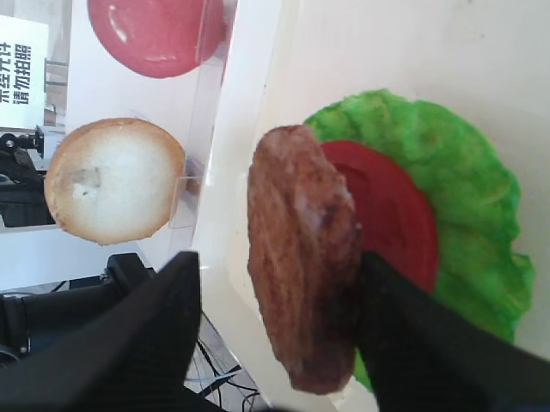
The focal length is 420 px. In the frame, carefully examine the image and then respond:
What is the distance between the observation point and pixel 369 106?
16.3 centimetres

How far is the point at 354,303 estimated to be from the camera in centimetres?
11.4

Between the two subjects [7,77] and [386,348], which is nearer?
[386,348]

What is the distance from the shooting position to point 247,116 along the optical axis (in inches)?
10.06

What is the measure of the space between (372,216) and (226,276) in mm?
161

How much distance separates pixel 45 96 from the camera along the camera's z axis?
8.829ft

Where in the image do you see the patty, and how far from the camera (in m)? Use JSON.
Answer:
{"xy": [301, 257], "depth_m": 0.114}

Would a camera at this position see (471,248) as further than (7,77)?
No

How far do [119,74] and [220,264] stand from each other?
0.920ft

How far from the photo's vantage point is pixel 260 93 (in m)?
0.251

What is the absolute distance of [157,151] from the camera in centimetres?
30.0

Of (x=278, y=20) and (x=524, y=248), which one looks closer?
(x=524, y=248)

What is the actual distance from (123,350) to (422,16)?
0.159 metres

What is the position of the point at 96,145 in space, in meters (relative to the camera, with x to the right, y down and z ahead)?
(-0.117, -0.030, 0.274)

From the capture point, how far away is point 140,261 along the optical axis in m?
0.469

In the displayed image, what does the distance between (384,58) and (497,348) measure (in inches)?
5.49

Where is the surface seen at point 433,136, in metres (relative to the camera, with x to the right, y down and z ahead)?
(0.053, -0.019, 0.144)

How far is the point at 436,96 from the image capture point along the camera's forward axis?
6.42 inches
